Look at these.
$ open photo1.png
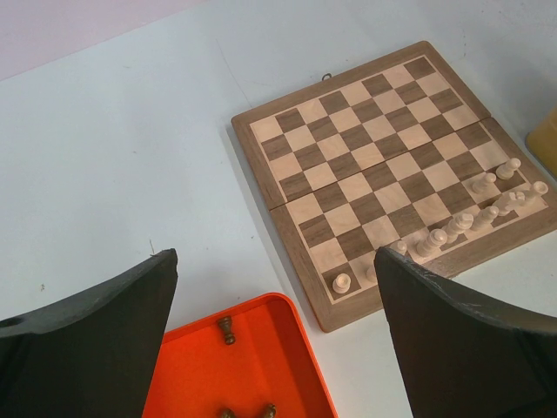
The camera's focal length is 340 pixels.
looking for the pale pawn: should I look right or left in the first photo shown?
right
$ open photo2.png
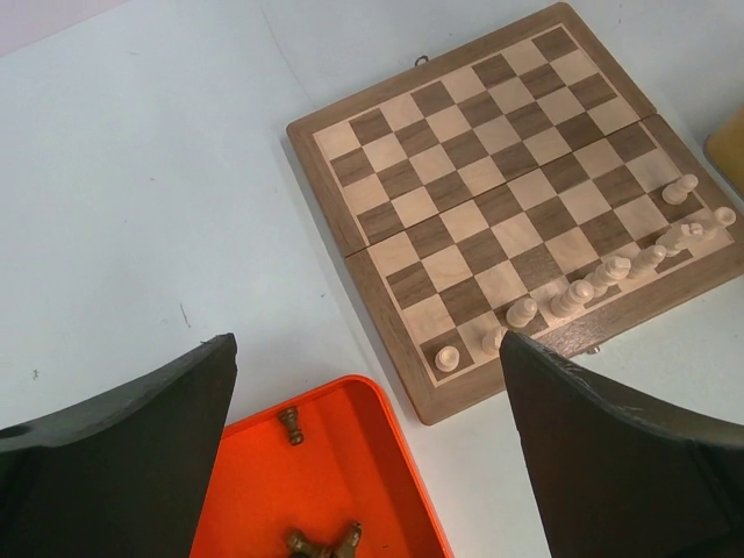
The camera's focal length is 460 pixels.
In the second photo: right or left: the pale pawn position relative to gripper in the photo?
right
